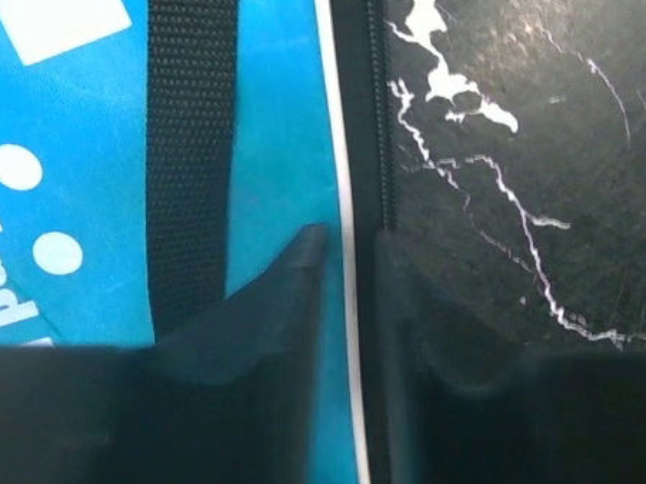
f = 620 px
Tell me how far the end effector's fingertips are from the black strap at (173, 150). Measure in mm. 48 mm
